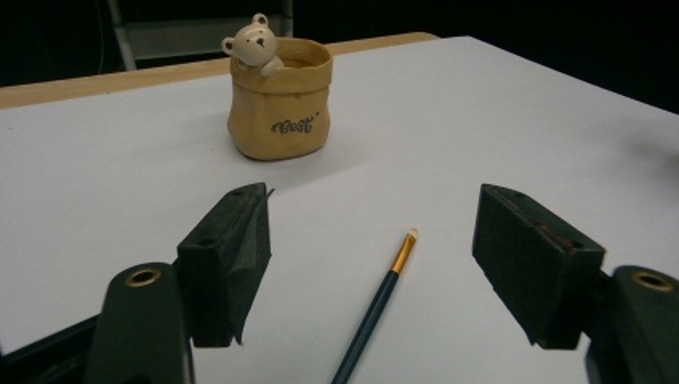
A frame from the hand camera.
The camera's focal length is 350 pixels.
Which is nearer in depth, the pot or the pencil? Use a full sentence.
Of the pencil and the pot, the one nearer the lens is the pencil.

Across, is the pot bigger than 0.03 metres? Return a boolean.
true

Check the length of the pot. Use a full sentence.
The true length of the pot, not its pixel size, is 0.102 metres.

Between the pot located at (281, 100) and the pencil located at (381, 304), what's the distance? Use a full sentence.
Measured point to point, the pot and the pencil are 0.157 metres apart.

